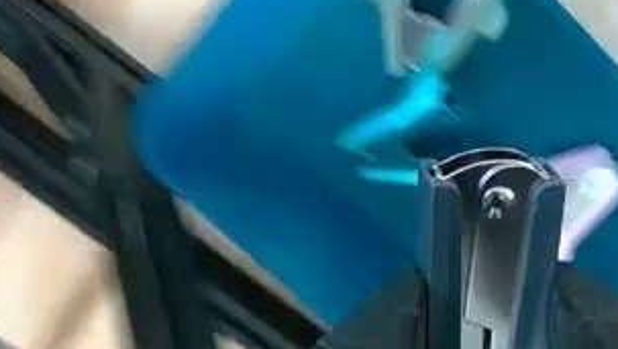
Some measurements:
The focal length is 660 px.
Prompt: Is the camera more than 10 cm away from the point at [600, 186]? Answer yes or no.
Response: yes

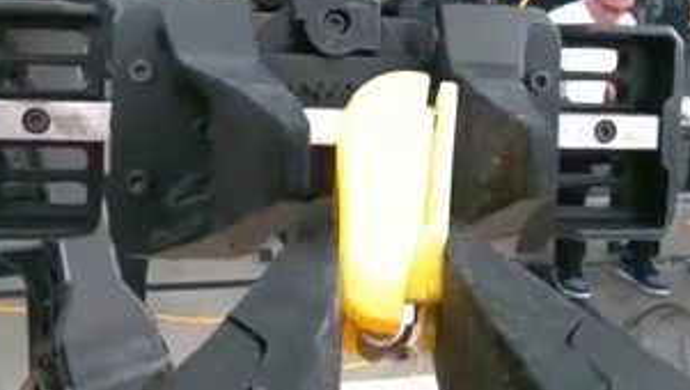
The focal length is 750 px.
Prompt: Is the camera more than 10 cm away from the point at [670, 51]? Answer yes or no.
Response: yes

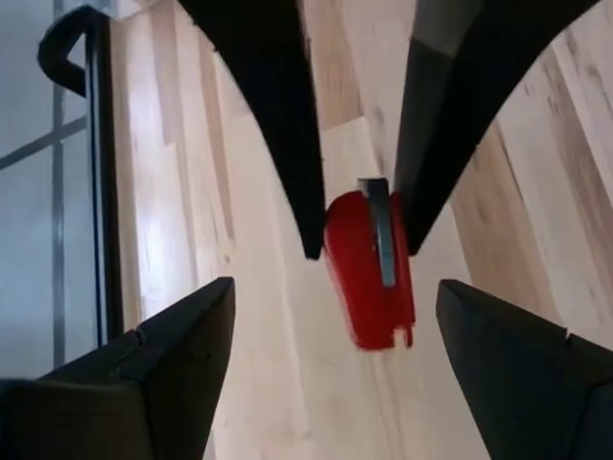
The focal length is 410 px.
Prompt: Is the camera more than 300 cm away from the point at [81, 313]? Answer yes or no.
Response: no

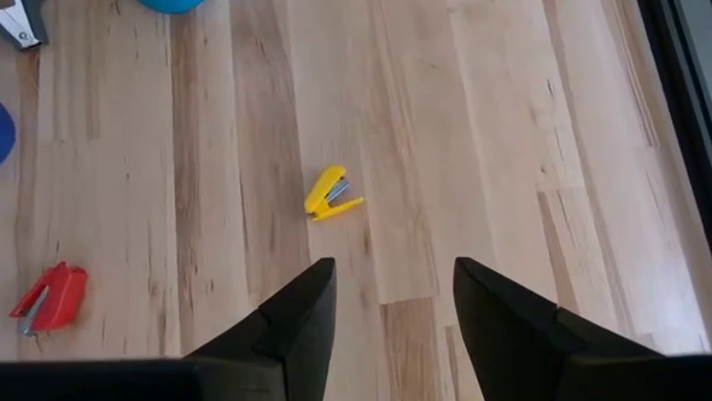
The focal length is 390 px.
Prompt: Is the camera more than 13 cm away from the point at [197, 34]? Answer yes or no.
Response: yes

